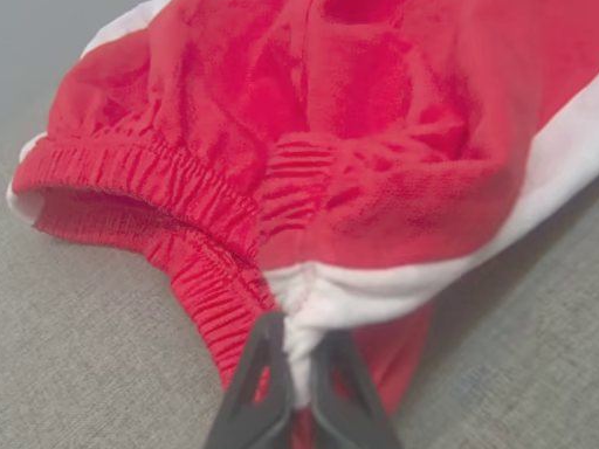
Q: I'd like to know the distance between the waistband at pixel x=146, y=180 and the point at x=15, y=306. Give it in m. Just the number.
A: 0.077
Q: For this photo, is the point at x=15, y=306 or the waistband at pixel x=146, y=180 closer to the camera?
A: waistband at pixel x=146, y=180
Q: What is the depth value of the point at x=71, y=115? Give it in m. Just the number.
A: 0.190
Q: the point at x=49, y=27 or the point at x=293, y=33 nearer to camera
A: point at x=293, y=33
Q: I'd like to know which is nearer the camera: the point at x=253, y=378 or the point at x=559, y=366.
A: point at x=253, y=378
Q: What is the Euclidean distance between the point at x=49, y=27 and the point at x=253, y=378? Give it in m. Just the number.
A: 0.556
Q: Is the camera more than 0.08 m away from the point at x=358, y=42? Answer yes or no.
A: Yes
Q: The point at x=358, y=42 to the point at x=293, y=33, how far? Give it in m. Just the number.
A: 0.027
